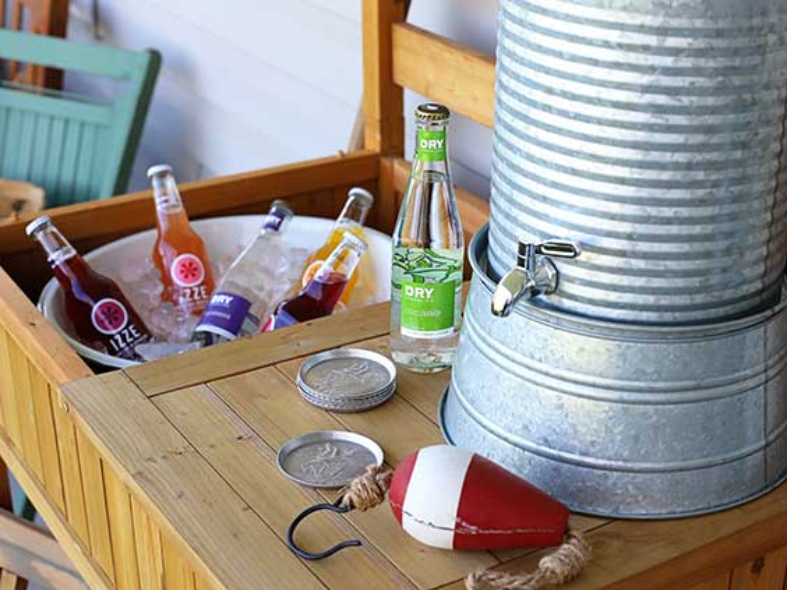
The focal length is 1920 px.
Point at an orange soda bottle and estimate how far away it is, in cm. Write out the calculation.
Pixel: (179, 248)
Opposite edges: (158, 165), (196, 314)
Size in pixels = sqrt((196 - 158)^2 + (314 - 165)^2) = 154 px
Real size: about 15.7 cm
Depth = focal length * real size / size in pixels = 1920 * 15.7 / 154 = 195.7 cm
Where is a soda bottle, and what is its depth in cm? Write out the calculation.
Pixel: (426, 254)
Opposite edges: (423, 371), (431, 103)
Size in pixels = sqrt((431 - 423)^2 + (371 - 103)^2) = 268 px
Real size: about 23.3 cm
Depth = focal length * real size / size in pixels = 1920 * 23.3 / 268 = 166.9 cm
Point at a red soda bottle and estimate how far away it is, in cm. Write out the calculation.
Pixel: (91, 297)
Opposite edges: (34, 221), (137, 359)
Size in pixels = sqrt((137 - 34)^2 + (359 - 221)^2) = 172 px
Real size: about 16.9 cm
Depth = focal length * real size / size in pixels = 1920 * 16.9 / 172 = 188.7 cm
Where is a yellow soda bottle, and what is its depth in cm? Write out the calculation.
Pixel: (336, 237)
Opposite edges: (297, 292), (364, 190)
Size in pixels = sqrt((364 - 297)^2 + (292 - 190)^2) = 122 px
Real size: about 12.4 cm
Depth = focal length * real size / size in pixels = 1920 * 12.4 / 122 = 195.1 cm
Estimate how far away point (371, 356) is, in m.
1.660
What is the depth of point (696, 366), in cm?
142.8
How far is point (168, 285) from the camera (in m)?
1.969
